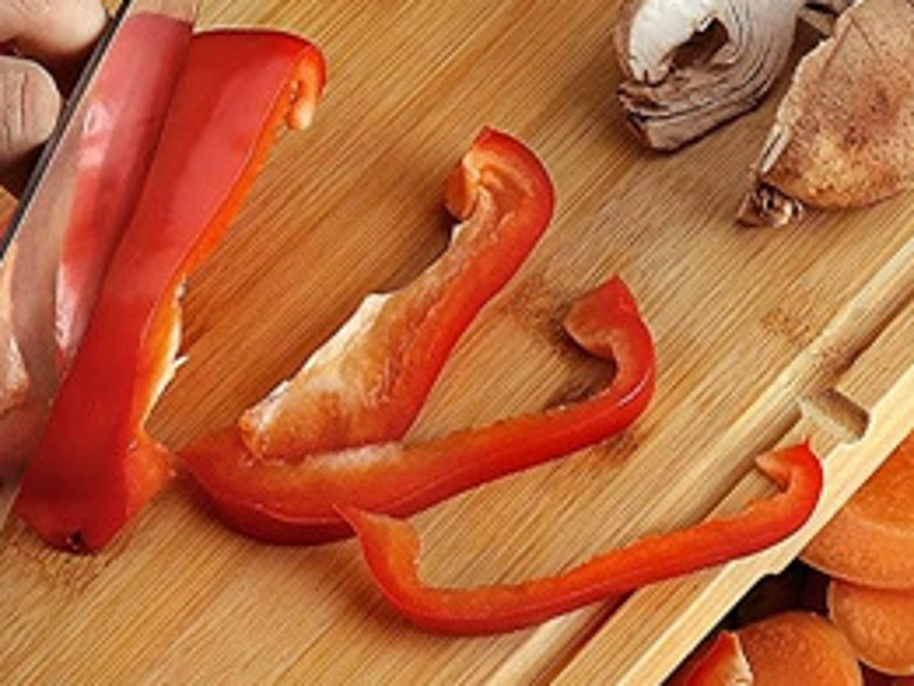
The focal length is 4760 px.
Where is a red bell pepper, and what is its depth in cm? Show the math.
Position in the image: (155, 278)
Endpoints: (54, 547), (264, 29)
Apparent size = sqrt((264 - 54)**2 + (547 - 29)**2) = 559 px
Physical size ~ 9.9 cm
Distance = focal length * physical size / apparent size = 4760 * 9.9 / 559 = 84.3 cm
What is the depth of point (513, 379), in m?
0.854
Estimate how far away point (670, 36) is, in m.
0.858
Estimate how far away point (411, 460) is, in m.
0.841
